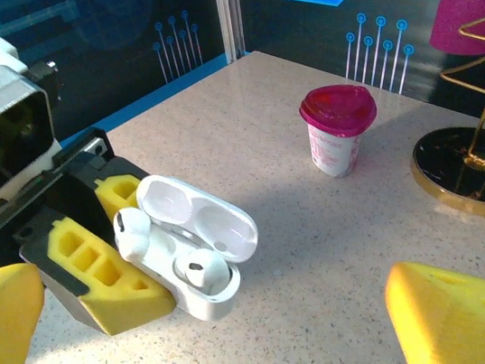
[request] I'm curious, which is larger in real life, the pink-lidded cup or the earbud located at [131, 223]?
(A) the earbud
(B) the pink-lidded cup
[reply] (B) the pink-lidded cup
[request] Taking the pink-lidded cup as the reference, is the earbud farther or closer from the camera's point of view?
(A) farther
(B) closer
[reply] (B) closer
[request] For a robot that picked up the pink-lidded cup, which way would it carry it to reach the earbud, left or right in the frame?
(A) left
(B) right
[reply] (A) left
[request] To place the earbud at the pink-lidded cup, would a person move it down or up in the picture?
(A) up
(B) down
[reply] (A) up
